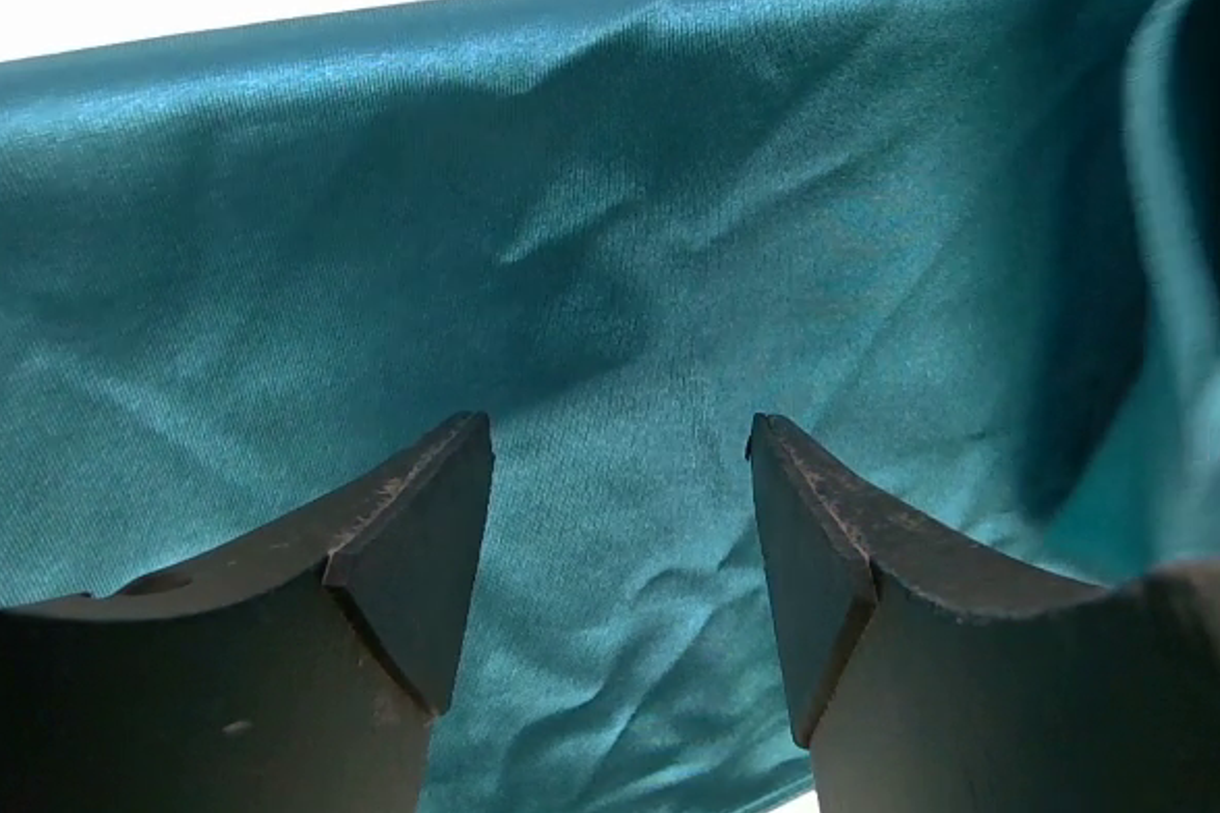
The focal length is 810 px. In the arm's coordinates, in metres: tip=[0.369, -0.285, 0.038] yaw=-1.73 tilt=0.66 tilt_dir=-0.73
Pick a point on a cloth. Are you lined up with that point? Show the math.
Cloth: pixel (947, 202)
Going straight down, the gripper lands at: (580, 383)
Offset right in the image ≈ 0.090 m
Offset up in the image ≈ 0.031 m
Image right, in the arm's axes = (cos(yaw), sin(yaw)) = (cos(-1.73), sin(-1.73)) = (-0.159, -0.987)
Image up, in the arm's axes = (-sin(yaw), cos(yaw)) = (0.987, -0.159)
Move = offset right × image right + offset up × image up = 0.090 × (-0.159, -0.987) + 0.031 × (0.987, -0.159) = (0.016, -0.094) m
Goal = tip + move = (0.369, -0.285) + (0.016, -0.094) = (0.385, -0.379) m
Length of the move = √(0.016² + (-0.094)²) = 0.095 m
Lined up (within 0.02 m)? 0.095 ≥ 0.02, so no
